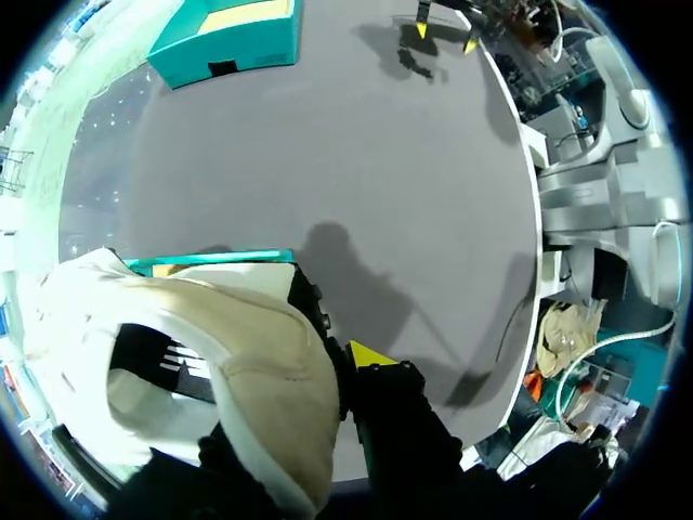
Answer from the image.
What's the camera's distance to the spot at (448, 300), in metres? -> 0.409
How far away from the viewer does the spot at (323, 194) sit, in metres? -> 0.370
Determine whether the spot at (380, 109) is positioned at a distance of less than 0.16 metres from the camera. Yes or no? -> no
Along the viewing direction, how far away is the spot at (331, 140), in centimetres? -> 36.7
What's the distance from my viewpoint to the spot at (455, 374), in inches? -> 16.7
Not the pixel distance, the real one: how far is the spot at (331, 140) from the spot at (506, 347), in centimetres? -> 62.9
